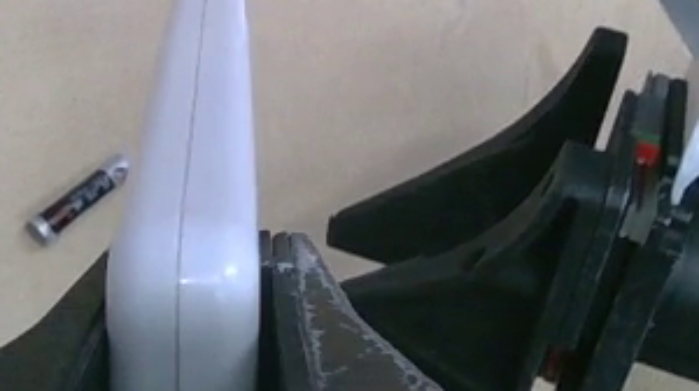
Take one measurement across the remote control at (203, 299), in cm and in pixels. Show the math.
True span ~ 1.6 cm
Edges: (106, 299), (259, 299)
Apparent span = 259 - 106 = 153 px
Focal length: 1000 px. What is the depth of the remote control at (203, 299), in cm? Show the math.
Depth = focal length * true span / apparent span = 1000 * 1.6 / 153 = 10.5 cm
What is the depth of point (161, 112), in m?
0.138
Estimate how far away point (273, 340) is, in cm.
10.2
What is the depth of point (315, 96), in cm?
42.6
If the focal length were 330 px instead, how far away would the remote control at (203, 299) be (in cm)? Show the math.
Depth = focal length * true span / apparent span = 330 * 1.6 / 153 = 3.5 cm
